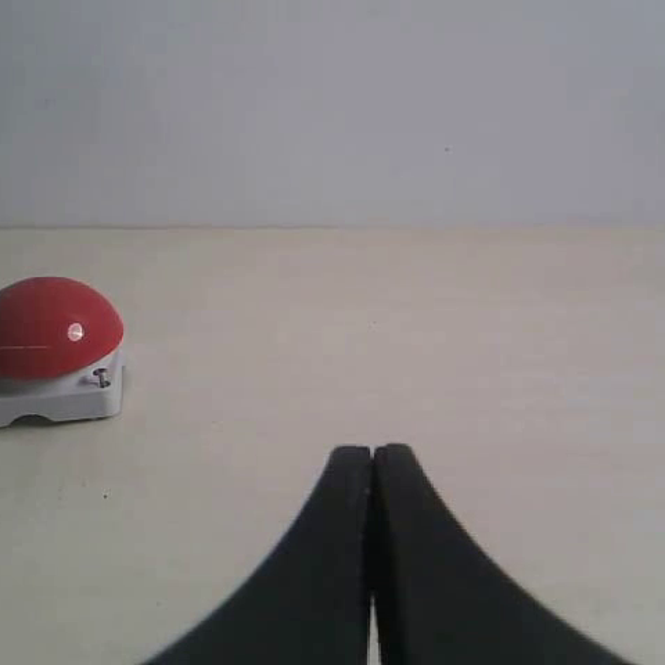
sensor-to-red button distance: 39.1 cm.
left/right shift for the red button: 18.1 cm left.
